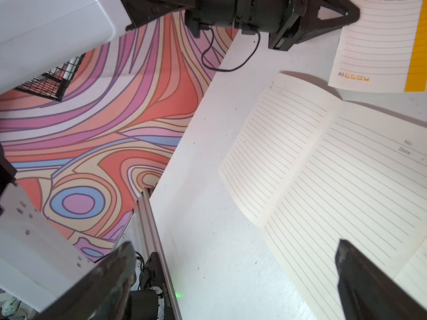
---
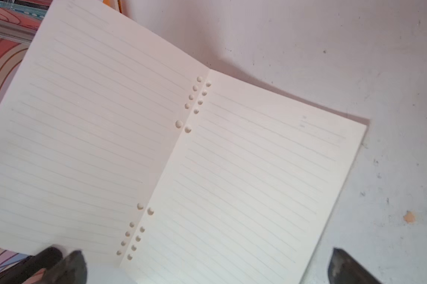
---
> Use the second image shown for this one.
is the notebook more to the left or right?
left
